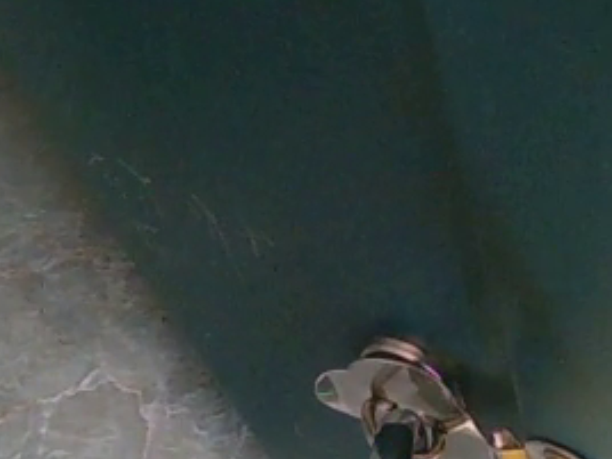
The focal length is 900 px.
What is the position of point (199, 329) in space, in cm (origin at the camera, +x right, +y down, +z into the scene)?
(-1.5, 1.4, 12.8)

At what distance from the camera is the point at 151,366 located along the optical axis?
0.15m

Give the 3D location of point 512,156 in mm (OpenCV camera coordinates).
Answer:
(14, -5, 62)

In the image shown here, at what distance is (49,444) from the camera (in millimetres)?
137

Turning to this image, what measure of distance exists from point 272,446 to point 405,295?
7.3 centimetres

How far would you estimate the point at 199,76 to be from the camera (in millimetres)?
78

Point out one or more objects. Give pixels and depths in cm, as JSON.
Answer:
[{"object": "metal hasp", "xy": [466, 439], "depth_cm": 9.4}, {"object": "blue box", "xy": [348, 39], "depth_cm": 6.3}]

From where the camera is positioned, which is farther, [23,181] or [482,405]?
[23,181]

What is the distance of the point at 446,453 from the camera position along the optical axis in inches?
3.85

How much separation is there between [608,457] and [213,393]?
0.09m

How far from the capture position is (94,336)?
0.448 ft

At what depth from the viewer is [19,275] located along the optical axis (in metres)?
0.12

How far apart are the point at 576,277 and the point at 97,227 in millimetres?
81

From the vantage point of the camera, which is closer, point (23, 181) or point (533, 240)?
point (533, 240)

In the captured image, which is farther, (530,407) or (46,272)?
(46,272)

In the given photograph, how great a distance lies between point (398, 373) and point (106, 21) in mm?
44

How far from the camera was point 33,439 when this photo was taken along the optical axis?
13.4 centimetres

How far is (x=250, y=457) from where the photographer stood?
0.576 ft
